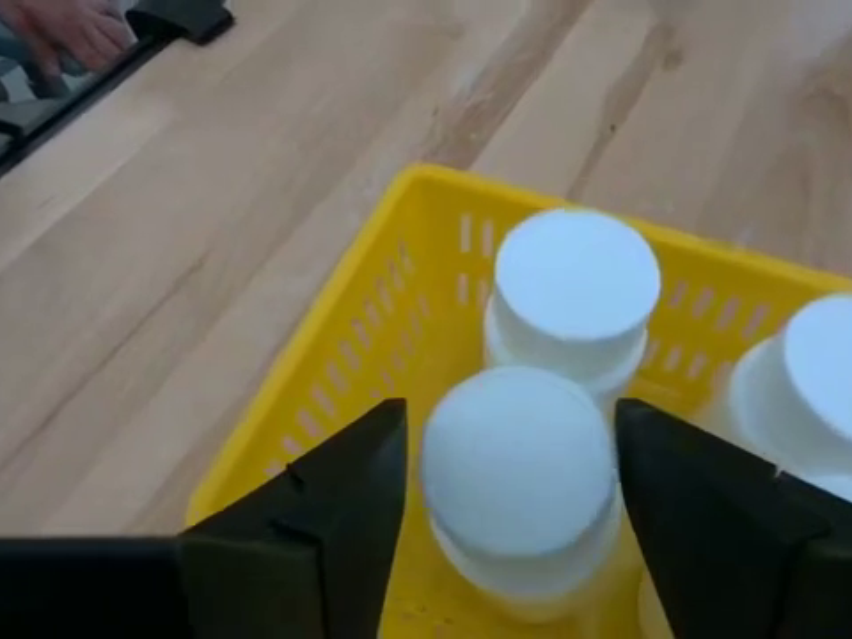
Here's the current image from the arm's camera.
| the round white cap at (519, 464) grasp width | 34 mm |
| nearest to cam (the yellow basket|the round white cap at (519, 464)) | the round white cap |
